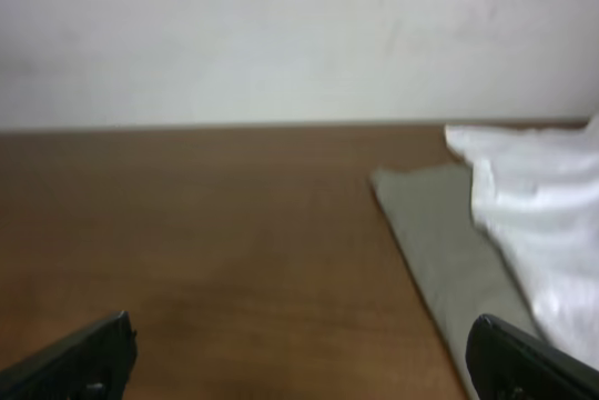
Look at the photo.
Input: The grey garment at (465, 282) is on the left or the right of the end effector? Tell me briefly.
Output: Right, that's it.
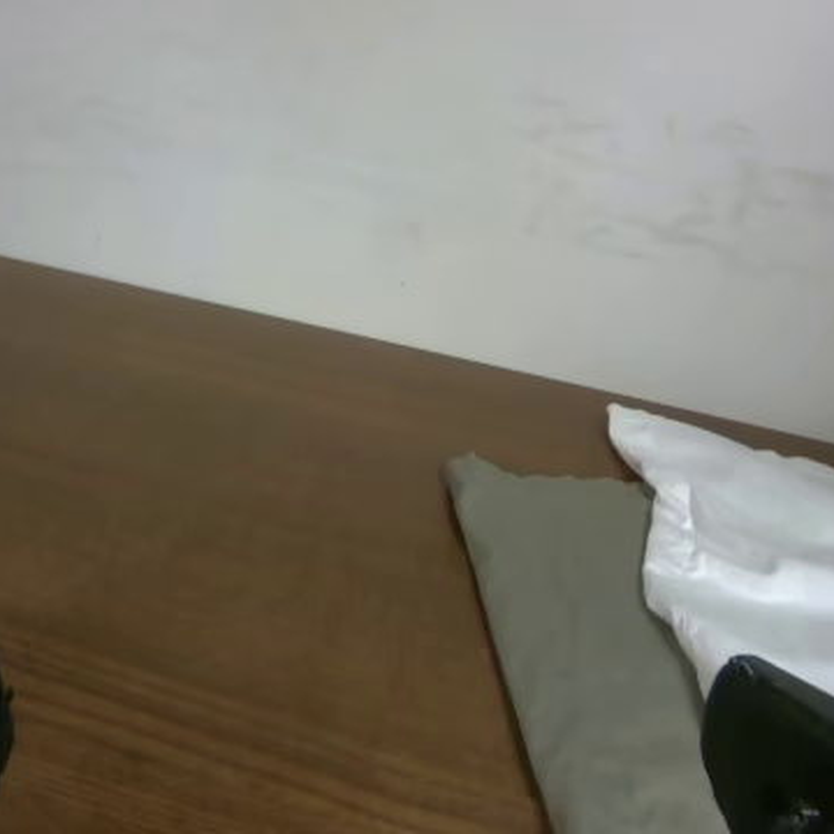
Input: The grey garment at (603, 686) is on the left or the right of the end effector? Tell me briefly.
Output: Right, that's it.
